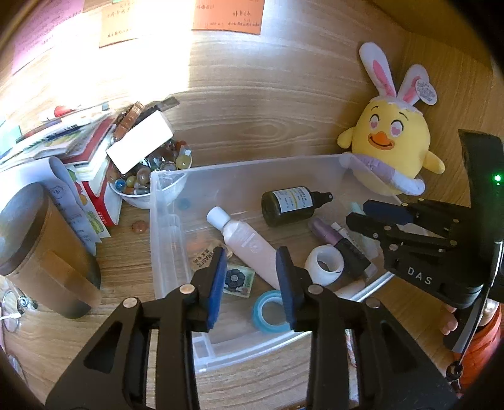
Prompt: Sweeping a sheet leftward across the whole view, which ends up covered first: the pink tube or the yellow plush chick?
Response: The yellow plush chick

Prompt: If a robot asked for the item further left, in the camera's view, chose wrongly, which did it take, the yellow plush chick or the pink tube?
Response: The yellow plush chick

Prompt: Suppose the photo is turned upside down. Does the yellow plush chick end up nearer the top than the pink tube?
Response: No

